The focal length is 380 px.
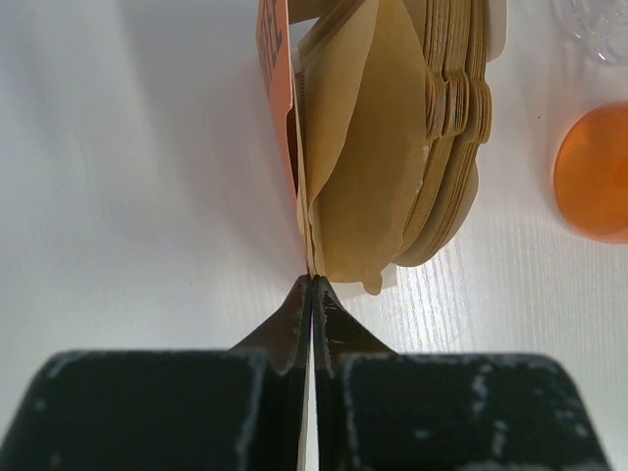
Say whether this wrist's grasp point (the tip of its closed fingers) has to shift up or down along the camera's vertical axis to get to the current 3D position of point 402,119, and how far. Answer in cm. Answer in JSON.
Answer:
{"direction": "up", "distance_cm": 5.4}

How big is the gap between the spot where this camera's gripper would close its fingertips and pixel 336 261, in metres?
0.05

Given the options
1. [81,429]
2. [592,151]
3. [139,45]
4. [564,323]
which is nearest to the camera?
[81,429]

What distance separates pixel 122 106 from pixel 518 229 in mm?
241

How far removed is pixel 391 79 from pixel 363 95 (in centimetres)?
1.3

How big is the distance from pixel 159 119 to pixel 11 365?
5.91 inches

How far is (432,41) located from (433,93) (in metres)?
0.01

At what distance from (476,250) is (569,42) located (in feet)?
0.46

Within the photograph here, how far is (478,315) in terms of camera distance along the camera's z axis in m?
0.24

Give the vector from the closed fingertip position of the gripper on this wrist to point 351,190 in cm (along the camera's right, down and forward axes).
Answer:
(1.6, -3.7, 0.7)

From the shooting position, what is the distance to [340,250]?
189 millimetres

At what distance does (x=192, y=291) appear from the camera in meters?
0.21

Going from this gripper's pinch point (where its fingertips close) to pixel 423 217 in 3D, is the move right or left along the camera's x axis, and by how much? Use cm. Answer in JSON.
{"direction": "right", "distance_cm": 4.3}

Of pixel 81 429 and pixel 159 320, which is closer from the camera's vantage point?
pixel 81 429

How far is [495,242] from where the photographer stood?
24.1cm

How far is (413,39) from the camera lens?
0.334ft

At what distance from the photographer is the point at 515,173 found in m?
0.24

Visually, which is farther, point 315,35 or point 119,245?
point 119,245

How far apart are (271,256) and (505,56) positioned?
0.18 meters

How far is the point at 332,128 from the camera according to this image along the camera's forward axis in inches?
4.70

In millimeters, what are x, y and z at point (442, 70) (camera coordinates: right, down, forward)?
(36, -49, 110)

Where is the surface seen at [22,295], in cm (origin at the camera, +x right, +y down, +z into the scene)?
(-15.2, 3.0, 19.6)

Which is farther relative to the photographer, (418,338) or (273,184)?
(418,338)

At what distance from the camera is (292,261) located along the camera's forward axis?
8.64 inches

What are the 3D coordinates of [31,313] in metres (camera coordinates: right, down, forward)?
(-0.149, 0.039, 0.198)

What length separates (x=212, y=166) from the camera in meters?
0.20

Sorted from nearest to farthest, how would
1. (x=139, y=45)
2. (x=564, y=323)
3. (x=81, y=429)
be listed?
1. (x=81, y=429)
2. (x=139, y=45)
3. (x=564, y=323)
